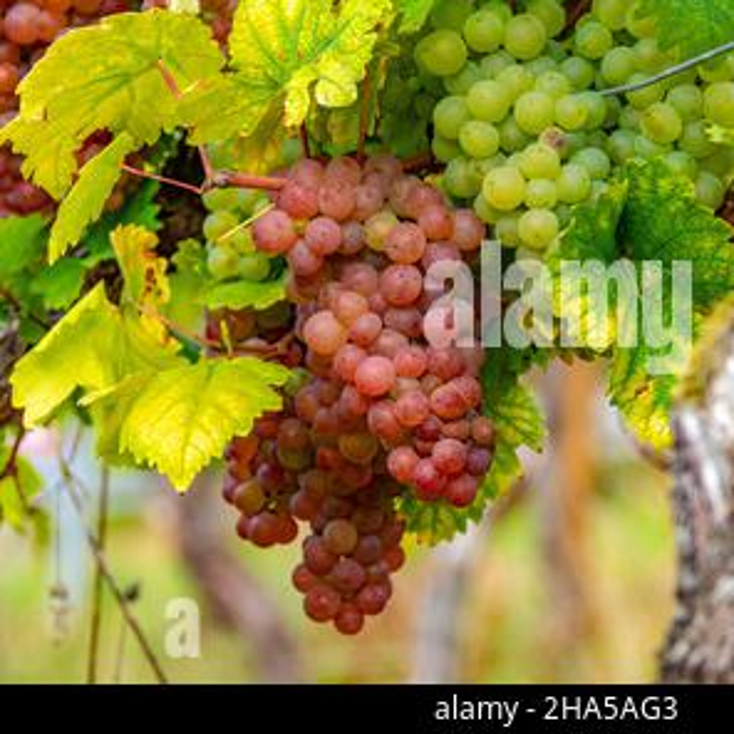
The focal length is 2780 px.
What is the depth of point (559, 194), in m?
0.957
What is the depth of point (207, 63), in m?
0.977
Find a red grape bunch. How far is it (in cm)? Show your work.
Pixel: (383, 321)
Edge pixels: (333, 159), (440, 497)
Span in the image = sqrt((440 - 333)^2 + (497 - 159)^2) = 355 px
Physical span: about 12.2 cm
Depth = focal length * physical span / span in the image = 2780 * 12.2 / 355 = 95.5 cm
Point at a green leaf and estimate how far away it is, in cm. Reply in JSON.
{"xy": [296, 45], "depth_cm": 95.3}
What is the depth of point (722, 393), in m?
0.789
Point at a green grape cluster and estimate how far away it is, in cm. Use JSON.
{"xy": [561, 110], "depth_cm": 96.5}
